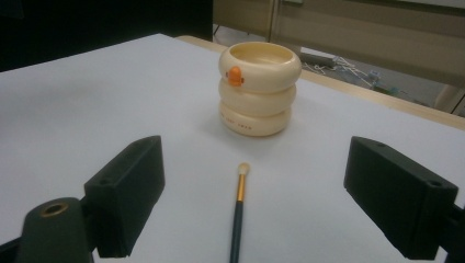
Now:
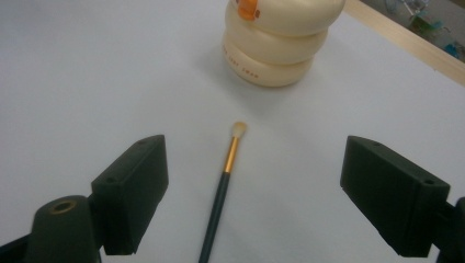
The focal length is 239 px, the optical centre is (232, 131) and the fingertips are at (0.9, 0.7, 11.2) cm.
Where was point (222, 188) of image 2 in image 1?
[238, 213]
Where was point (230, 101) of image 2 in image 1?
[232, 150]
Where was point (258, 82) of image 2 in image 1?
[252, 134]
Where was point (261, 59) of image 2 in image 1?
[251, 114]
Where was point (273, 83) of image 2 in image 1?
[265, 132]
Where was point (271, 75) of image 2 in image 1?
[261, 125]
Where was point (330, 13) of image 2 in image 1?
[293, 74]
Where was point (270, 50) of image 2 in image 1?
[257, 106]
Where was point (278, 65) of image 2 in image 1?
[265, 116]
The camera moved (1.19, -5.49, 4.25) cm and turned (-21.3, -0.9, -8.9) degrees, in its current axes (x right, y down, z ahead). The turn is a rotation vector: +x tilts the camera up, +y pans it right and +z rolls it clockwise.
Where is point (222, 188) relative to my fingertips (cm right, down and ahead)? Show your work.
Match in image 1: (238, 213)
Lens distortion: small
With the camera's turn undone = (238, 213) rotated by (21.3, 0.9, 8.9) degrees = (236, 122)
Disparity in y = 122 - 188 = -66 px
Pixels from centre = 122 - 131 = -9 px
Depth = (focal length * move down - pixels from centre * move ahead) / disparity = (239 * (-5.49) - (-9) * 4.25) / (-66) = (-1312.11 - (-38.25)) / (-66) = -1273.86 / (-66) = 19.3 cm
Right of the camera = (x - centre x) * depth / focal length = (222 - 232) * 19.3 / 239 = -0.8 cm
Down from the camera = (y - centre y) * depth / focal length = (188 - 131) * 19.3 / 239 = 4.6 cm
Offset = (right, down, depth) - fingertips = (-0.8, 4.6, 19.3) - (0.9, 0.7, 11.2) = (-1.7, 3.9, 8.1) cm
Between the fingers? no
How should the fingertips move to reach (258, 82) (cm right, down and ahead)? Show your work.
Match in image 1: (252, 134)
Lens distortion: small
With the camera's turn undone = (252, 134) rotated by (21.3, 0.9, 8.9) degrees = (264, 45)
Disparity in y = 45 - 82 = -37 px
Pixels from centre = 45 - 131 = -86 px
Depth = (focal length * move down - pixels from centre * move ahead) / disparity = (239 * (-5.49) - (-86) * 4.25) / (-37) = (-1312.11 - (-365.5)) / (-37) = -946.61 / (-37) = 25.6 cm
Right of the camera = (x - centre x) * depth / focal length = (258 - 232) * 25.6 / 239 = 2.8 cm
Down from the camera = (y - centre y) * depth / focal length = (82 - 131) * 25.6 / 239 = -5.2 cm
Offset = (right, down, depth) - fingertips = (2.8, -5.2, 25.6) - (0.9, 0.7, 11.2) = (1.9, -5.9, 14.4) cm
Between the fingers? no
